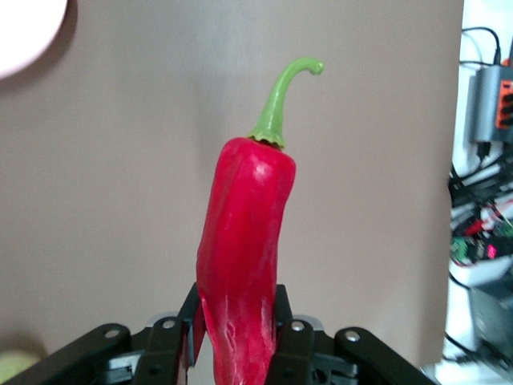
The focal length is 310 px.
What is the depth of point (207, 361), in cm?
38.3
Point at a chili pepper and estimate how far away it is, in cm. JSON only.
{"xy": [253, 176], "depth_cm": 11.0}
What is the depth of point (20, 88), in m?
0.325
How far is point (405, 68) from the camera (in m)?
0.385
